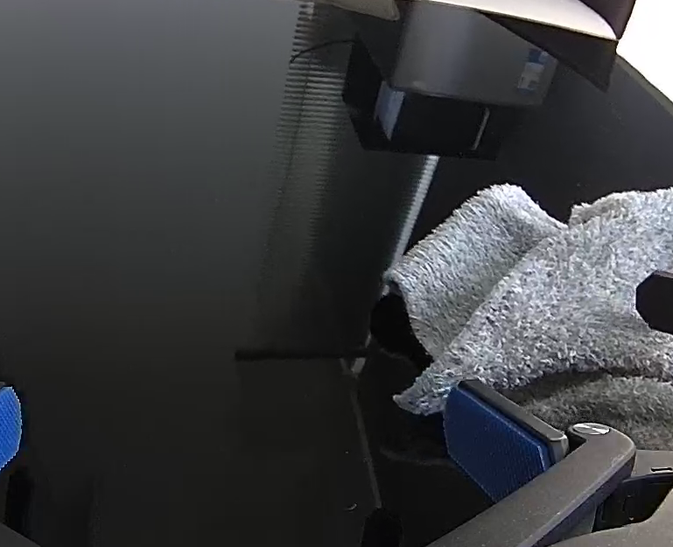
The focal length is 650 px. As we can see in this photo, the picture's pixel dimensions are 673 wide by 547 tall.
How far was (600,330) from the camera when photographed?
188 mm

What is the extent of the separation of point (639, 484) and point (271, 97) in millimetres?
270

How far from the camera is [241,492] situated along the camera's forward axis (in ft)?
0.551

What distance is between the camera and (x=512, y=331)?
0.192 metres

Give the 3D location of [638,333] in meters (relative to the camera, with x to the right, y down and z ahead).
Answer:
(0.094, 0.019, 0.187)

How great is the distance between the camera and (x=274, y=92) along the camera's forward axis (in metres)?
0.326

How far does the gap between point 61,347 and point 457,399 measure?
121mm

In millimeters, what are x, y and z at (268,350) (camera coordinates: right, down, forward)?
(-21, 24, 207)

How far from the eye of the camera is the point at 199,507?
0.162m

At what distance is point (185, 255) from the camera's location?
22.8cm

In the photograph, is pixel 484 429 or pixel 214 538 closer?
pixel 484 429

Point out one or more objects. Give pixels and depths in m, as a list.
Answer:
- small black box (421, 123): 0.336 m

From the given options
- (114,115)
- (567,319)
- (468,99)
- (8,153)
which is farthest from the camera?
(468,99)

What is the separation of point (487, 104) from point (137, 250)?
0.234 m

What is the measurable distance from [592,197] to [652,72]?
0.272 meters

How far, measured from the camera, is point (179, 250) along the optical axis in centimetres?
23.0

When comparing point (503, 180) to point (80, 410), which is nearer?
point (80, 410)

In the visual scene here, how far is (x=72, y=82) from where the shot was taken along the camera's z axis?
0.297 metres
